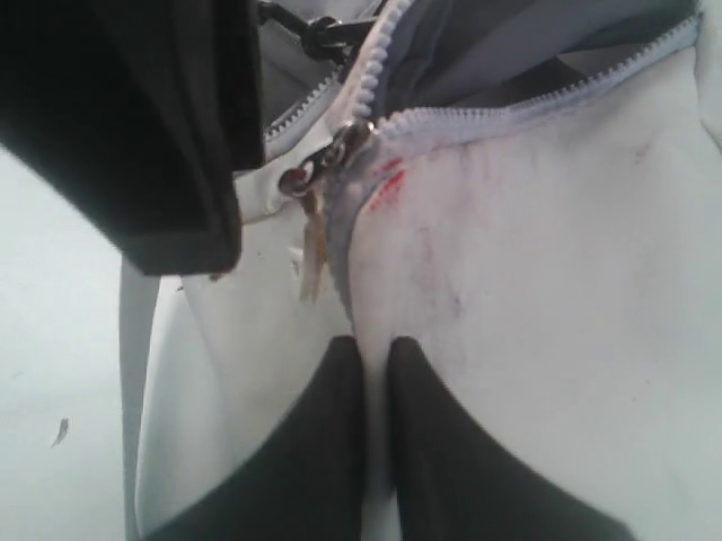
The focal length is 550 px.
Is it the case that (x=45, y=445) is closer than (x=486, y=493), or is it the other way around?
(x=486, y=493)

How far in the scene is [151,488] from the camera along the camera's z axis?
10.15 inches

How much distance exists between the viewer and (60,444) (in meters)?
0.268

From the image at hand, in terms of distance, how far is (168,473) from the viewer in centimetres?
26.0

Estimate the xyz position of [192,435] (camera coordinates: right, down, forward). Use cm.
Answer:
(-7.9, 9.0, 26.5)

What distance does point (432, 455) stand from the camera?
74mm

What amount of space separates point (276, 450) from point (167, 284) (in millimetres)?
241

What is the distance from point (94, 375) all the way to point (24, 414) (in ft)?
0.114

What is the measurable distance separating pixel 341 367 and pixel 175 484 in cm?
19.6

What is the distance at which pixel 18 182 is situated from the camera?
12.83 inches

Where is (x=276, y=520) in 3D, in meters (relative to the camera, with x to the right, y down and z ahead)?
(-0.009, 0.029, 0.060)

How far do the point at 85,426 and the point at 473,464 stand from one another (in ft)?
0.839

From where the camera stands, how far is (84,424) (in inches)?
10.73

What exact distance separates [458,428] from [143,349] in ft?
0.807

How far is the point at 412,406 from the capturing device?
88 mm

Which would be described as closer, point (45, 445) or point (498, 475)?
point (498, 475)

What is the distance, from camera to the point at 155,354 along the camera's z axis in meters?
0.288

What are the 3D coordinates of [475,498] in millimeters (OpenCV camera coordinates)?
(13, 29, 63)

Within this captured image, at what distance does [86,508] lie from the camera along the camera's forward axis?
256 millimetres

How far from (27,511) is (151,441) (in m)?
0.060
